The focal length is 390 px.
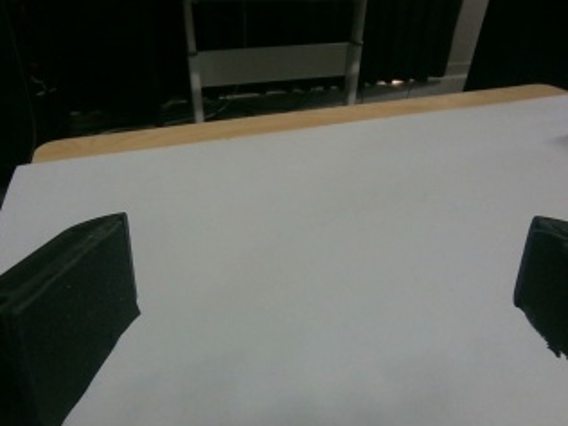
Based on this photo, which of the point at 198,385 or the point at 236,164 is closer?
the point at 198,385

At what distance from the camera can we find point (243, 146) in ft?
1.332

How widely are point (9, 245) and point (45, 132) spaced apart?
1380 millimetres

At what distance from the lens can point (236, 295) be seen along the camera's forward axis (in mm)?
238

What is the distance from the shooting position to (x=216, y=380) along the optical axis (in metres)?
0.193

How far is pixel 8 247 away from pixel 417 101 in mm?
542

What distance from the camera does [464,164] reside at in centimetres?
38.4

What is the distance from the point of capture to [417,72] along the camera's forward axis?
2.591 metres

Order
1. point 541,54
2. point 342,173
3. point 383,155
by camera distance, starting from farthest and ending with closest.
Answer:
point 541,54 > point 383,155 > point 342,173

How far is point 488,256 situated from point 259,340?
17.3 cm

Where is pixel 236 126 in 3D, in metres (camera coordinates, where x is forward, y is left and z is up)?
(0.498, 0.061, 0.110)

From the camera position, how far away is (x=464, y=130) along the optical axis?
45.4cm

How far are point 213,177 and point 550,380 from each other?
0.923 feet

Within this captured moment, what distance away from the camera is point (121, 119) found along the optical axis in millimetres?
1877

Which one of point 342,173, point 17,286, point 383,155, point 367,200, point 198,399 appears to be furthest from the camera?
point 383,155

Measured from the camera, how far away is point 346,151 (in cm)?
40.0

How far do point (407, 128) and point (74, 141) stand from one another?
0.386m

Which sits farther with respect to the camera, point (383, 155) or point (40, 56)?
point (40, 56)

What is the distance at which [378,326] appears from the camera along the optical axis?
22.2cm

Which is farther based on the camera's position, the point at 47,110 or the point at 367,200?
the point at 47,110

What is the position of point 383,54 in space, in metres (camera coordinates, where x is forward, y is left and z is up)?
(2.411, -0.618, 0.981)

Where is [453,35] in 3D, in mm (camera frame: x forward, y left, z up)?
(2581, -1132, 1187)

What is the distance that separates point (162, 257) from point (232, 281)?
54 millimetres
